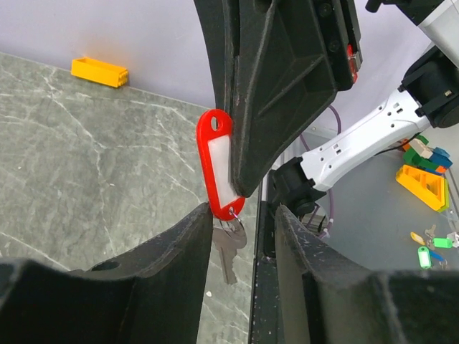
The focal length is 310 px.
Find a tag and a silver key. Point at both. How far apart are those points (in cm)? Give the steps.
Tag: pixel (219, 184), depth ≈ 13.0 cm
Silver key: pixel (228, 239), depth ≈ 14.8 cm
Offset across the image ≈ 2.7 cm
Depth offset = 14.8 − 13.0 = 1.8 cm
Distance = √(offset across the image² + depth offset²) = √(2.7² + 1.8²) = 3.2 cm
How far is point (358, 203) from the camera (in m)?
0.724
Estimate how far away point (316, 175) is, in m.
0.499
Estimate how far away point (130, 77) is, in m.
0.737
